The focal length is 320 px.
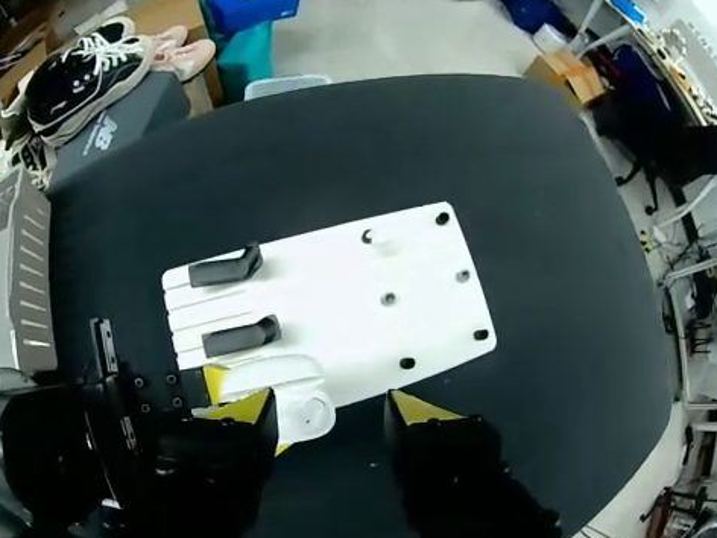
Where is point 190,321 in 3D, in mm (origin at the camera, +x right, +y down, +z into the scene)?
(-151, 48, 258)

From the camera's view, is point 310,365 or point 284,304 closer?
point 310,365

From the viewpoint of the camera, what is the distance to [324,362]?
0.270m

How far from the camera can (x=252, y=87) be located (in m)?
0.958

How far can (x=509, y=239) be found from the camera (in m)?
0.338

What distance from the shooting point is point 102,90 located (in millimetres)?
382

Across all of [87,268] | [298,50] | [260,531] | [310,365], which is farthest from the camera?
[298,50]

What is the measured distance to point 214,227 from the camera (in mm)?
290

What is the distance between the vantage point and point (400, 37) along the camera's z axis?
1.456 m

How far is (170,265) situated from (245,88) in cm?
98.0

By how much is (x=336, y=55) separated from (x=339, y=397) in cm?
159.1

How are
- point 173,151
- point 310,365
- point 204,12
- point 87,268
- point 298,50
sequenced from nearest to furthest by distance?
point 310,365 < point 87,268 < point 173,151 < point 204,12 < point 298,50

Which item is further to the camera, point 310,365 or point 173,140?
point 173,140

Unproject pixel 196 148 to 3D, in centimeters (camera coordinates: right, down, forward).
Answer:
(-17.9, -13.7, 30.8)

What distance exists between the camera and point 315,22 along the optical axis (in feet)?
4.600

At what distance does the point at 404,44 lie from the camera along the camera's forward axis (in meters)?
1.440

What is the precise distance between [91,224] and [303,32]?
5.372 ft

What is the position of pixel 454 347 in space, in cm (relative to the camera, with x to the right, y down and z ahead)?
(9.3, 7.4, 29.0)

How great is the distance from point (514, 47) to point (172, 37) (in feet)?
6.973

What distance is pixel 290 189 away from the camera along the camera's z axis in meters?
0.311

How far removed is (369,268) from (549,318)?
0.727 feet

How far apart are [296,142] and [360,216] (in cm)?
11.1

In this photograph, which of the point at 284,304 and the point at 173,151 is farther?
the point at 173,151
